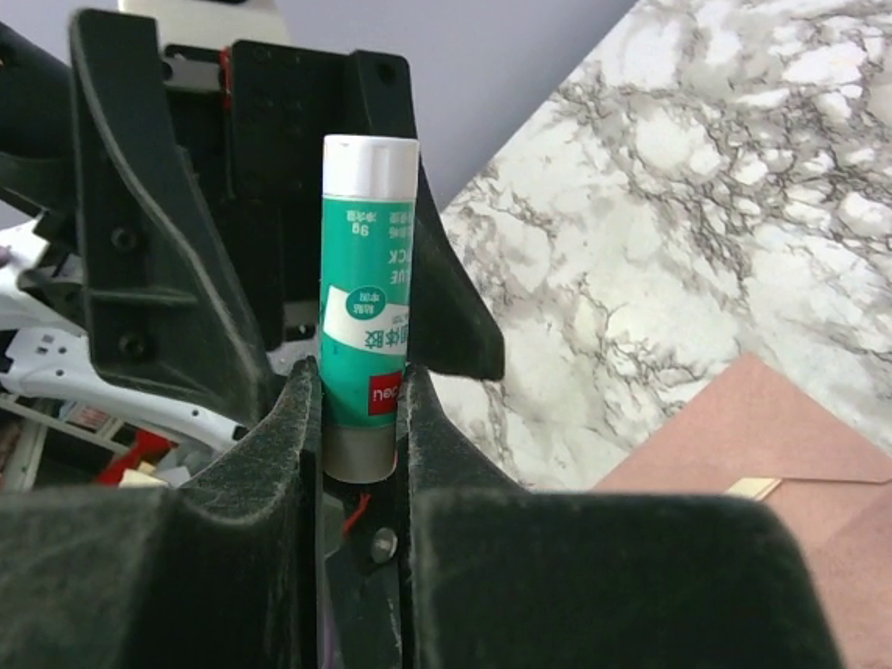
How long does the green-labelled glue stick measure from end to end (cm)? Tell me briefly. 7.0 cm.
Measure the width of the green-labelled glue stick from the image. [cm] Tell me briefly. Probably around 1.8 cm.
